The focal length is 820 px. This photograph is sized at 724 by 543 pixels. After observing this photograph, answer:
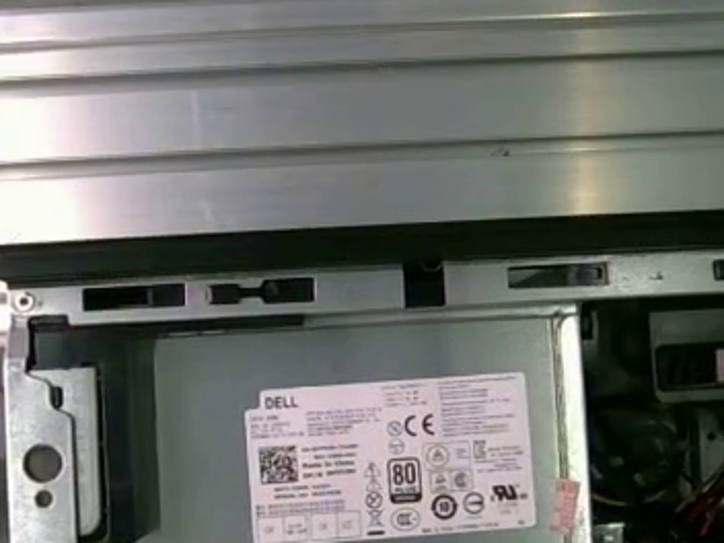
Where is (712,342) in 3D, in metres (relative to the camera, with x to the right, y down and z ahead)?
(0.099, 0.020, 0.233)

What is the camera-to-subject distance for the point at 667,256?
222 millimetres

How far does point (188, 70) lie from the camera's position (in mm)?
394

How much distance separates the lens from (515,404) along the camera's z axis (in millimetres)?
223

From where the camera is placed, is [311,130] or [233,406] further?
[311,130]

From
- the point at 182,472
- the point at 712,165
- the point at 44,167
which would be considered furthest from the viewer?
the point at 712,165

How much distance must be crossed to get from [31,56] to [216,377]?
9.66 inches

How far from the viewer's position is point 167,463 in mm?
213

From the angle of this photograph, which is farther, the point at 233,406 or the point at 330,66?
the point at 330,66

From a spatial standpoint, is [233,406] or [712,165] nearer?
[233,406]

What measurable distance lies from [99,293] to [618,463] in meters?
0.250

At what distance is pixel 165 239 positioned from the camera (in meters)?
0.212

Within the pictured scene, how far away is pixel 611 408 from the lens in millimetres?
376

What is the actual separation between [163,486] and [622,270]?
0.136 metres

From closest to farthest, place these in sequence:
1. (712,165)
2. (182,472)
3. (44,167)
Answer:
1. (182,472)
2. (44,167)
3. (712,165)

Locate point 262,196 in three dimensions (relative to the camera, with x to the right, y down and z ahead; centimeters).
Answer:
(-4.7, -3.5, 38.8)

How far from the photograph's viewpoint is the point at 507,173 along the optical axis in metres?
0.399

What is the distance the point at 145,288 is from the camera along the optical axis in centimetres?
21.1

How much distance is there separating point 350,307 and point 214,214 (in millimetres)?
187

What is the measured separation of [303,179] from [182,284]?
7.34 inches

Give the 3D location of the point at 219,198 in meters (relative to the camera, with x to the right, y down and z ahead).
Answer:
(-0.067, -0.034, 0.386)

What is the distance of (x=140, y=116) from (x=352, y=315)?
0.215 meters

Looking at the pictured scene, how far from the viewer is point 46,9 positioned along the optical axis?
39.3 centimetres
